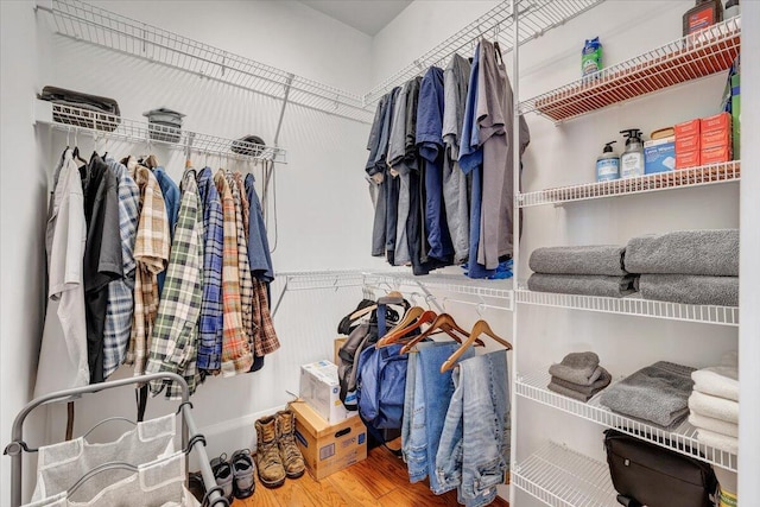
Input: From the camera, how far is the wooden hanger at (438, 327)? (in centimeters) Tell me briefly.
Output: Looking through the camera, the wooden hanger at (438, 327) is about 166 cm away.
